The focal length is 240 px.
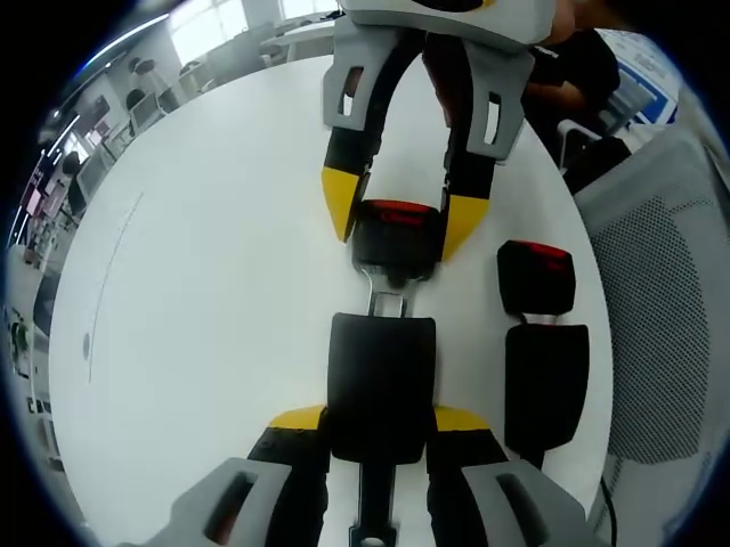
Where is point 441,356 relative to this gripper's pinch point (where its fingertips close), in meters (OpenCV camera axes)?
(0.034, -0.022, 0.012)

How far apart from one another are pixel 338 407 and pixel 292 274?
3.43 inches

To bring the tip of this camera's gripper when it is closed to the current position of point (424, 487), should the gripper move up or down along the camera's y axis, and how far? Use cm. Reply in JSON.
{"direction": "down", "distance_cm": 5.1}

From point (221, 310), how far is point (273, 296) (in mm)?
40

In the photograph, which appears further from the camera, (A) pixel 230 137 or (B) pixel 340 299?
(A) pixel 230 137

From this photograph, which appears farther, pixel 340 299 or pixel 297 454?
pixel 340 299

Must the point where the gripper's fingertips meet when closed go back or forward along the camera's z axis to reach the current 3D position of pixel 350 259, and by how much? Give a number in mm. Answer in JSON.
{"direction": "forward", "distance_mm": 33}

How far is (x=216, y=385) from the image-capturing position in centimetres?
11.9

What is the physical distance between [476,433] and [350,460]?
0.06 metres

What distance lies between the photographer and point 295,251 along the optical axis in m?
0.15

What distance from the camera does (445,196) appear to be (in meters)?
0.12

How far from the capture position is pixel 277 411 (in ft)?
0.39

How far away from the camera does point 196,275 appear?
147 millimetres

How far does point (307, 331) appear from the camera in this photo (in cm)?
13.3

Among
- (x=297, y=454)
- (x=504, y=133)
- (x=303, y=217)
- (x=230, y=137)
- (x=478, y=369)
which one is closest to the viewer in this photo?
(x=297, y=454)

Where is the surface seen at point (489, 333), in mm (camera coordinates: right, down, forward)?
(69, 26, 131)

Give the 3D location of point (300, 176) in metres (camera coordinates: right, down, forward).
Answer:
(-0.060, -0.093, 0.176)

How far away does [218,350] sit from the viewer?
0.13m

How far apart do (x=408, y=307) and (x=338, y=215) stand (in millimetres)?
66

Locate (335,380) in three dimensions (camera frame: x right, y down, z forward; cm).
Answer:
(-1.6, 3.7, 9.5)

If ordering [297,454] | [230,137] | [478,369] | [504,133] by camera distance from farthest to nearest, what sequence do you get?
[230,137], [478,369], [504,133], [297,454]

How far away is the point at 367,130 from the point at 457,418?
0.14m

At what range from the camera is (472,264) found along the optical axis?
146 mm

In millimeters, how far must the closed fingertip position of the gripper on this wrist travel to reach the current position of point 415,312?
54

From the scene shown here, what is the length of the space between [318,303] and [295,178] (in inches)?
4.33

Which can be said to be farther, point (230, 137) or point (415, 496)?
point (230, 137)

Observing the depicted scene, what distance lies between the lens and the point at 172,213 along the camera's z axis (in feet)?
0.57
